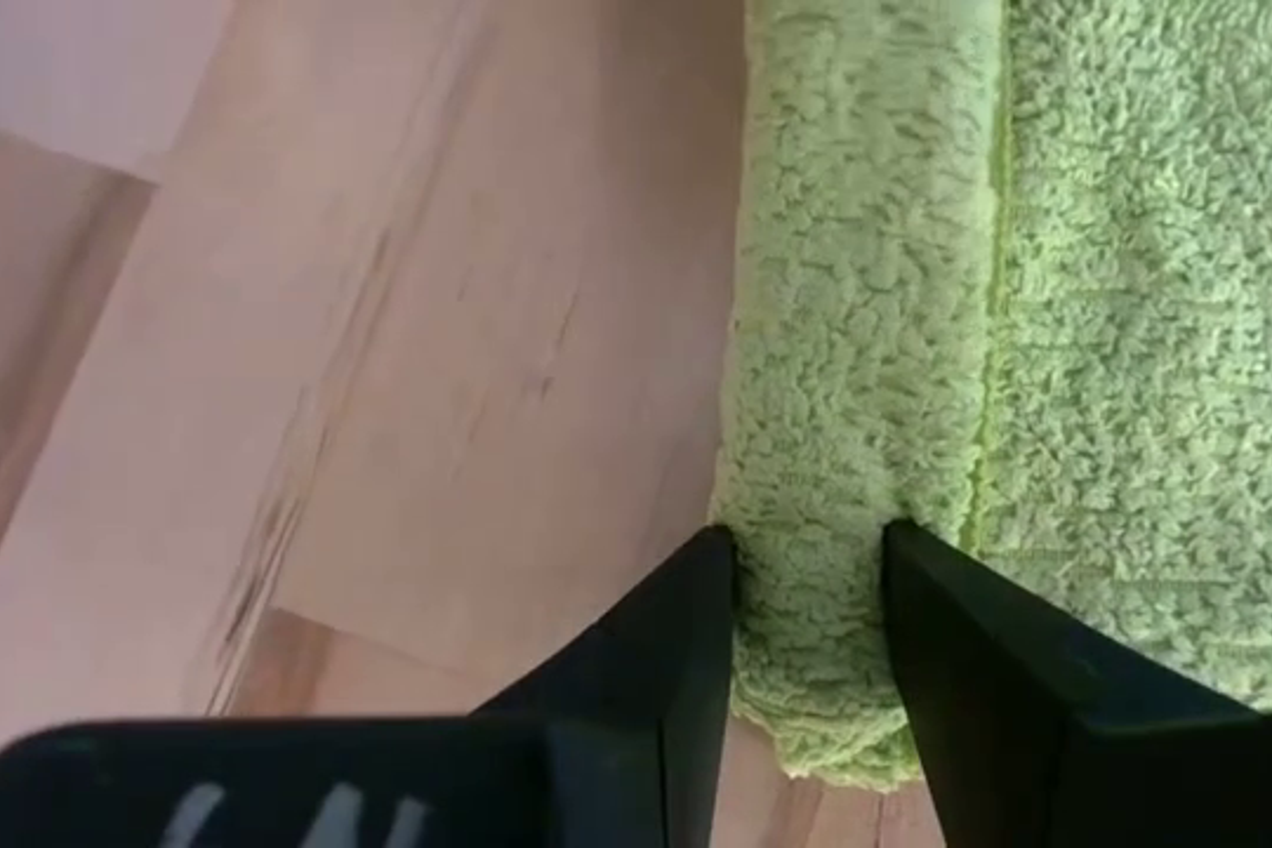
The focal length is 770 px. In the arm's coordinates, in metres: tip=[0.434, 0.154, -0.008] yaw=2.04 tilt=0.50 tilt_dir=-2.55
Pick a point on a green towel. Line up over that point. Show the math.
Green towel: at (1162, 403)
Where the gripper would land: (815, 557)
Error right in the image ≈ 0.048 m
Error up in the image ≈ 0.022 m
Image right, in the arm's axes = (cos(yaw), sin(yaw)) = (cos(2.04), sin(2.04)) = (-0.452, 0.892)
Image up, in the arm's axes = (-sin(yaw), cos(yaw)) = (-0.892, -0.452)
Move = error right · image right + error up · image up = 0.048 · (-0.452, 0.892) + 0.022 · (-0.892, -0.452) = (-0.041, 0.033) m
New position = tip + move = (0.434, 0.154) + (-0.041, 0.033) = (0.393, 0.187) m
Distance to move = √((-0.041)² + 0.033²) = 0.053 m
Already lined up (within 0.02 m)? 0.053 ≥ 0.02, so no
